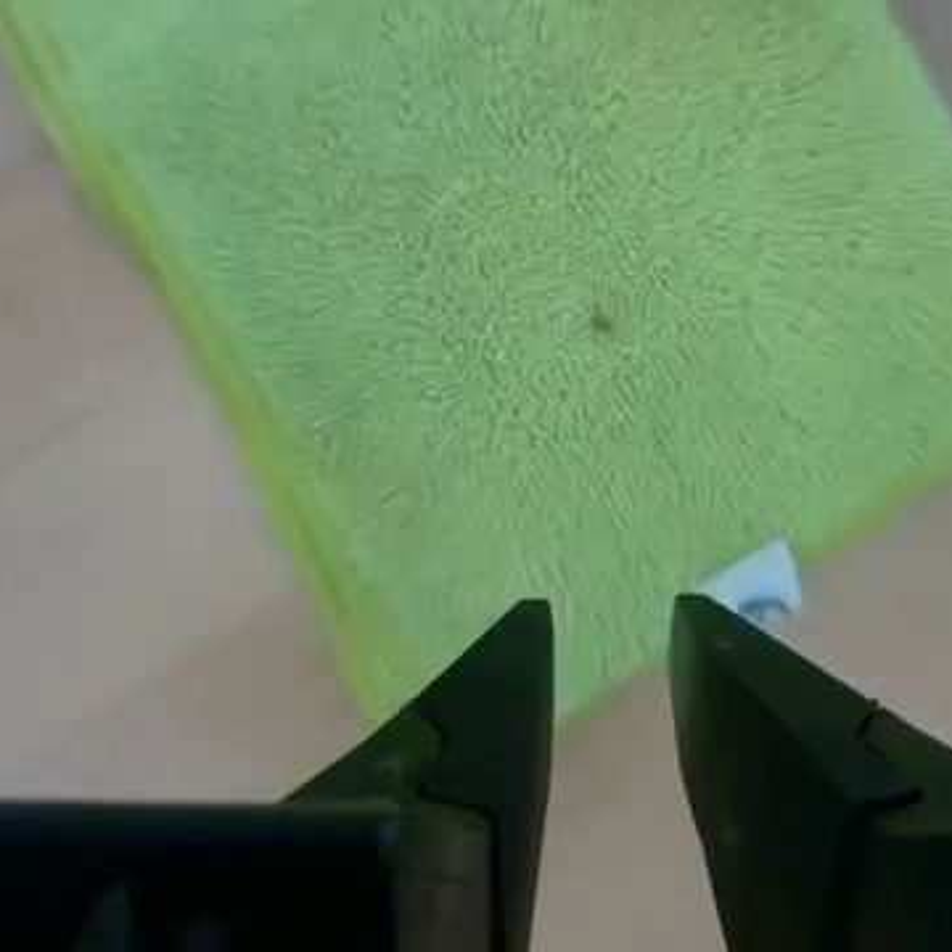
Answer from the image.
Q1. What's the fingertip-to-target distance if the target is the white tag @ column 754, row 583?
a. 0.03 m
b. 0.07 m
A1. b

